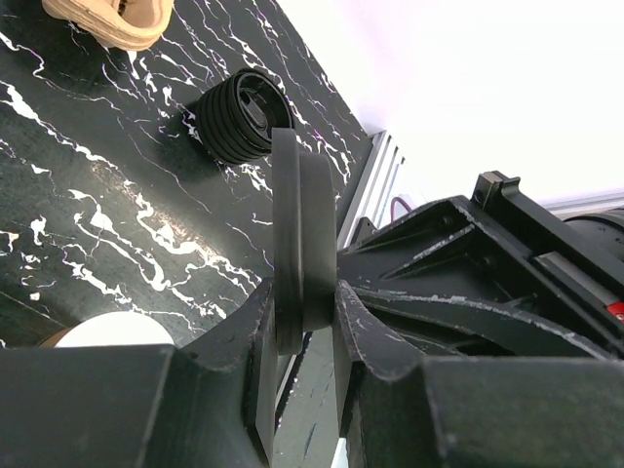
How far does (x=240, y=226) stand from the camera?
45.7 cm

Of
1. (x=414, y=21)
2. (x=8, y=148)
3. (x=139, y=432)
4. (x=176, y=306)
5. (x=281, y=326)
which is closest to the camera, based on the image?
(x=139, y=432)

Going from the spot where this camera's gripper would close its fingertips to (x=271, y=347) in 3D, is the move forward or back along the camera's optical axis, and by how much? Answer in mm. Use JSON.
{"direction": "back", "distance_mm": 59}

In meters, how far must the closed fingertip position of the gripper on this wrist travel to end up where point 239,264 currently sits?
0.312

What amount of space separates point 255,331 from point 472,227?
0.383 ft

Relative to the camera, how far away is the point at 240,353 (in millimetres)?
74

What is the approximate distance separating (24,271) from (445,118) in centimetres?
66.6

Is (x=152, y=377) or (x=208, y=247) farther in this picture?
(x=208, y=247)

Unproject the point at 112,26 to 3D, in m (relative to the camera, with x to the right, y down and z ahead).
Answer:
(-0.163, -0.172, 0.306)

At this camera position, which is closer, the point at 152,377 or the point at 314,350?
the point at 152,377

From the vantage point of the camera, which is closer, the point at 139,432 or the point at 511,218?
the point at 139,432

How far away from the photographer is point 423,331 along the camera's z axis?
16.4cm

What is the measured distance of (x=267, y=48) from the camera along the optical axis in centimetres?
53.3

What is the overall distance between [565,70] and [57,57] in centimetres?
65.9

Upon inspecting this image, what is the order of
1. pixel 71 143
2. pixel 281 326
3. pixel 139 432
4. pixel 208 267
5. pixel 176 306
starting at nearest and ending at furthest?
pixel 139 432 < pixel 281 326 < pixel 71 143 < pixel 176 306 < pixel 208 267

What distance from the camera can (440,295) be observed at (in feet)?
0.492

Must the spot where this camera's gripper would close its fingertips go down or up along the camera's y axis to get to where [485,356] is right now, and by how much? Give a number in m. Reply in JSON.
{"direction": "down", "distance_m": 0.028}

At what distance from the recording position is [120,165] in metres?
0.360

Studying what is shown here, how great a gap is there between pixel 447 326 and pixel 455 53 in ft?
1.895

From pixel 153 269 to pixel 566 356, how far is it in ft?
1.135

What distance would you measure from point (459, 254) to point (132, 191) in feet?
1.026

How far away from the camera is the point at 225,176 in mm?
450

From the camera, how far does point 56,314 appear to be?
305mm

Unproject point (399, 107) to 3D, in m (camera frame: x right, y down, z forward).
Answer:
(0.160, -0.242, 0.707)

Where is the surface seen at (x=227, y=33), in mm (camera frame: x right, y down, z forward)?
(-109, -260, 481)

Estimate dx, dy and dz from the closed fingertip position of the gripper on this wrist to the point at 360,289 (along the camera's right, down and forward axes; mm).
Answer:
(21, 2, 10)

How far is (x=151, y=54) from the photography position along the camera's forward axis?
1.306 feet
